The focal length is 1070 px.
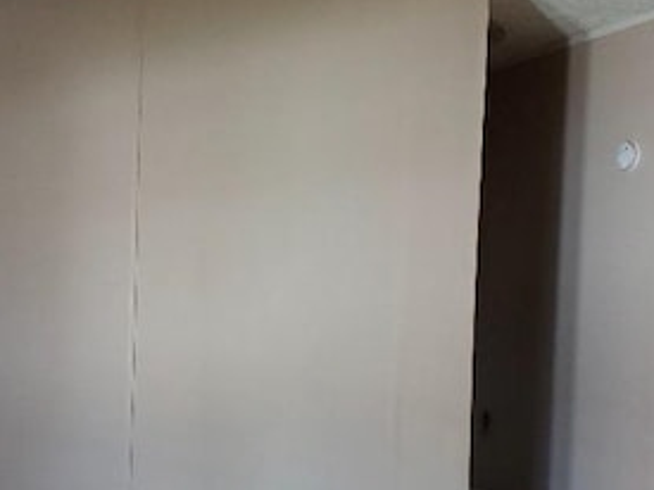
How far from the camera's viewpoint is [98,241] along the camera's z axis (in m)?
4.55

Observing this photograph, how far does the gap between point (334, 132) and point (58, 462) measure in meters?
1.91

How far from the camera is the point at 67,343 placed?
14.7ft

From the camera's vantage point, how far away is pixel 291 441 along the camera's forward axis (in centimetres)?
480

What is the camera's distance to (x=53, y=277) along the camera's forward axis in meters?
4.47

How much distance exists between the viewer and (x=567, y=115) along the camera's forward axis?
5.96 m

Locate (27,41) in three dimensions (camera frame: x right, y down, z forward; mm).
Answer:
(-1256, -852, 4494)

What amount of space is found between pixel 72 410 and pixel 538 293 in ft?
9.25

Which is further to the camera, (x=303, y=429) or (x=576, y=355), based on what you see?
(x=576, y=355)

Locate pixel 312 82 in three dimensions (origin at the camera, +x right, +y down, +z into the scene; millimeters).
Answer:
(-74, -718, 4923)

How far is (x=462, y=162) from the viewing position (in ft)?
16.8

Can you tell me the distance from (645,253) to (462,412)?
3.88ft

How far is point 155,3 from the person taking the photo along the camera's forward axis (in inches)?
185

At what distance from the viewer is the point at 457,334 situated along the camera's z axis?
5061 millimetres

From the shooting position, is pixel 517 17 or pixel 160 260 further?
pixel 517 17

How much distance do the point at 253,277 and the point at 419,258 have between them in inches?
31.2

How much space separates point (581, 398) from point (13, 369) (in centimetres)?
296

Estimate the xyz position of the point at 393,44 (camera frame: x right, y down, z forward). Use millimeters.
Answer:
(286, -896, 5057)

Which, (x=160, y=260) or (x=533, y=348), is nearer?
(x=160, y=260)

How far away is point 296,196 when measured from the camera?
4.87 metres

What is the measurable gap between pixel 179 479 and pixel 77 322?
0.83 meters
